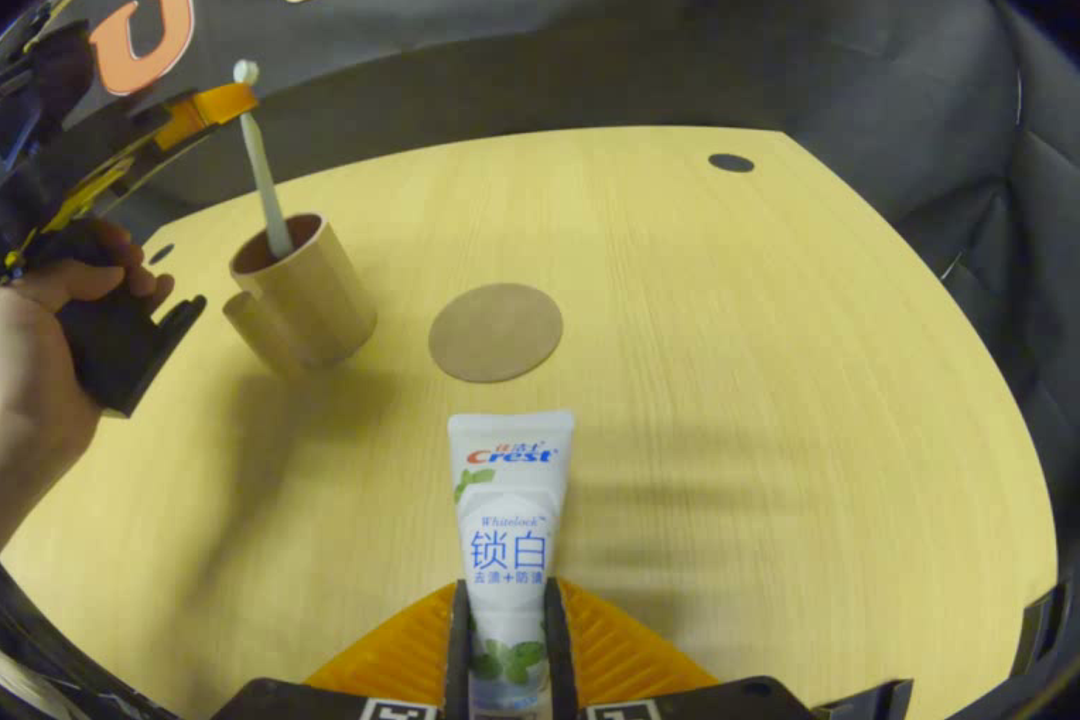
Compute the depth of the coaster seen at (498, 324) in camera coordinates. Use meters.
The depth is 0.334 meters.
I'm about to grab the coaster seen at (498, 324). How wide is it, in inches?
I'd say 3.8 inches.
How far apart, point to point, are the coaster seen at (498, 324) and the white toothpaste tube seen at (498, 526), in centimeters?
Approximately 21.9 centimeters.
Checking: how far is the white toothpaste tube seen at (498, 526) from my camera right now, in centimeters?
Somewhere near 14.8 centimeters.
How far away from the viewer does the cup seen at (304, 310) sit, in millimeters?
About 293 millimeters from the camera.
